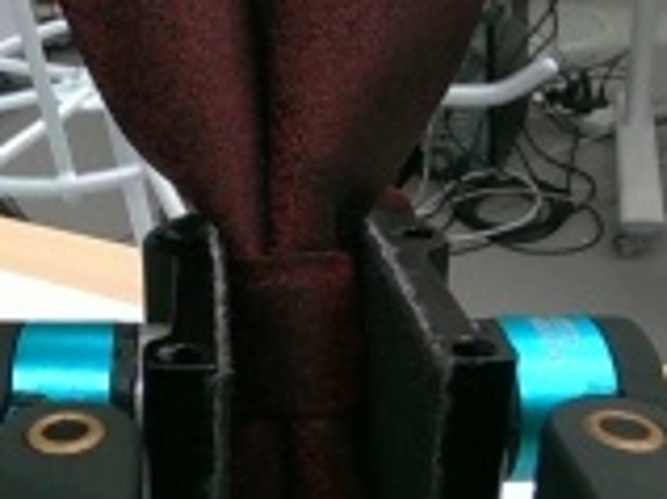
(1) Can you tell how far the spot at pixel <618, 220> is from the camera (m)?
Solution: 1.620
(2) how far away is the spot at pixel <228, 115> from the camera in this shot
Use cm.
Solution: 9.4
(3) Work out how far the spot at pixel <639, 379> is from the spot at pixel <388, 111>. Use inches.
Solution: 1.4
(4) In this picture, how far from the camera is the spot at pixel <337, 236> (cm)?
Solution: 10.5
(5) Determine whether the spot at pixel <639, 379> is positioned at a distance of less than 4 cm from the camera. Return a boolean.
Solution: False
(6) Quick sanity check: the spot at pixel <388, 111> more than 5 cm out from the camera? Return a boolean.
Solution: True
